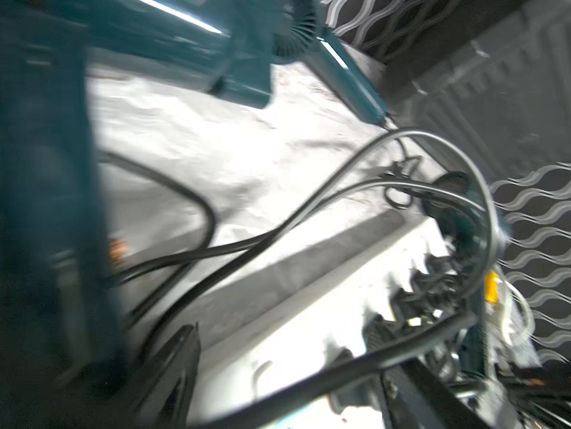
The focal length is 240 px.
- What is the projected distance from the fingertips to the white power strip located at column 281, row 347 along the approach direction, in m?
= 0.023
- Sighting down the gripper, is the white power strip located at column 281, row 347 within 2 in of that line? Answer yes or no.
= yes
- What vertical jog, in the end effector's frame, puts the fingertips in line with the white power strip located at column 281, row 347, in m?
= down 0.040
